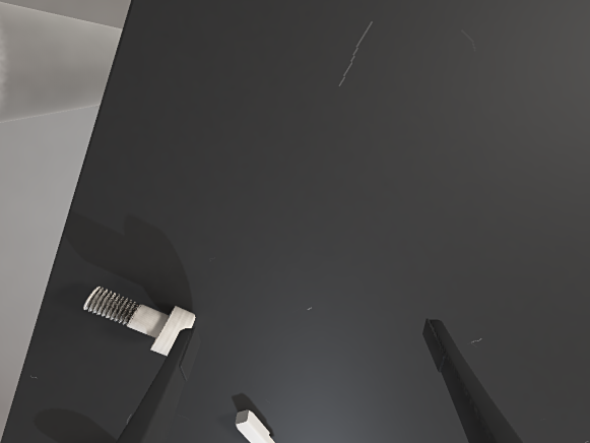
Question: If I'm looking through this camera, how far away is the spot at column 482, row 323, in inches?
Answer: Around 8.5 in

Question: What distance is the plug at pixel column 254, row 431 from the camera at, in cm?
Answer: Around 25.9 cm

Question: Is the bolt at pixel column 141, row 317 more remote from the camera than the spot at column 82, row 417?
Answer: No

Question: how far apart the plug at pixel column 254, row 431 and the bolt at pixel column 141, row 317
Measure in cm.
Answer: Around 15.4 cm

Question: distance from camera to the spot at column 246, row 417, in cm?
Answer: Around 25.9 cm

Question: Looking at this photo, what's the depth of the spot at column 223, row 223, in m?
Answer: Around 0.185 m

